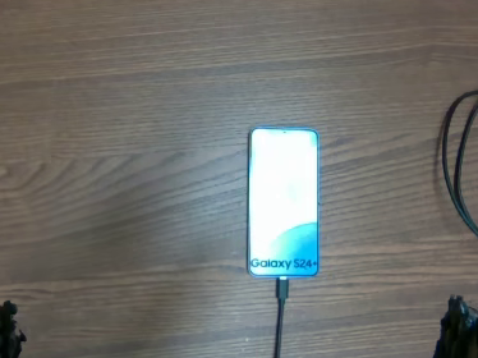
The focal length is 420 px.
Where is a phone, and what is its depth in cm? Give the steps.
Pixel: (284, 148)
Opposite edges: (283, 128), (283, 276)
Apparent span = 276 - 128 = 148 px
Actual span: about 15.8 cm
Distance = focal length * actual span / apparent span = 420 * 15.8 / 148 = 44.8 cm
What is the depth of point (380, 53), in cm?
47.8
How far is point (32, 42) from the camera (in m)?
0.450
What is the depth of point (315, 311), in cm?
44.4
